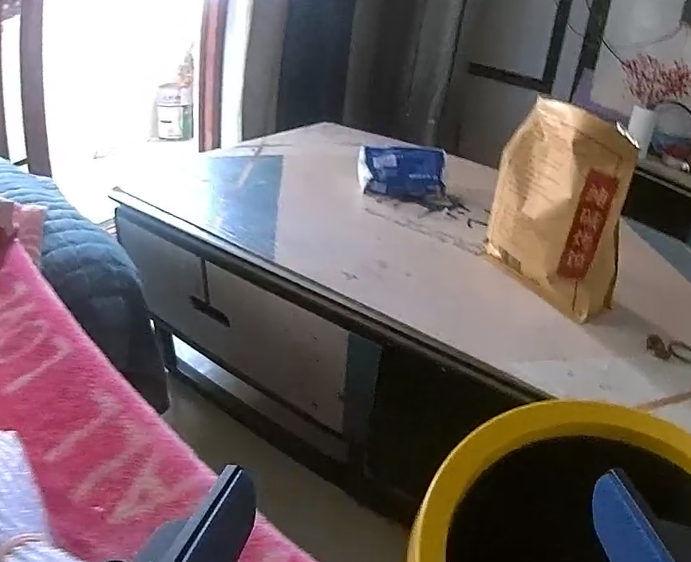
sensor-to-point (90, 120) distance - 2.27 m
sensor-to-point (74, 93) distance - 2.06 m
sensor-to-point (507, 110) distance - 2.09 m
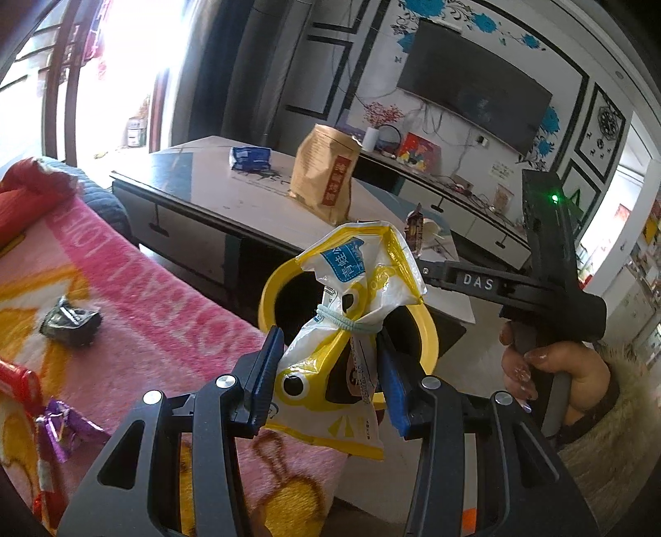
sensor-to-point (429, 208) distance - 1.76 m
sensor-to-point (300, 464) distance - 0.15 m
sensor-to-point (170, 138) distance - 1.28 m
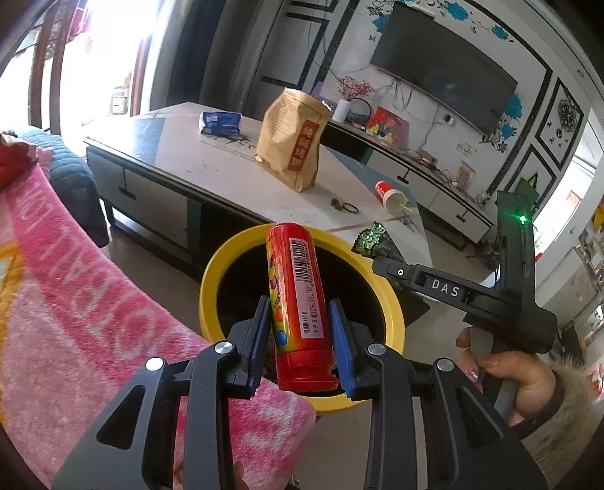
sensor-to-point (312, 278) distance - 0.12 m
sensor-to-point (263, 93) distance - 1.87 m
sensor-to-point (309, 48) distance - 1.51 m
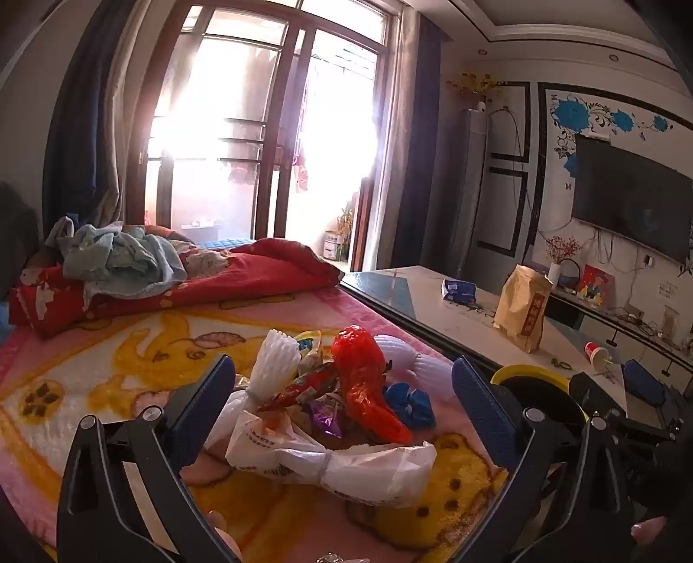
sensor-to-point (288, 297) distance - 0.57 m
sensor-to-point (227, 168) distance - 1.42 m
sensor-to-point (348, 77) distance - 2.29 m
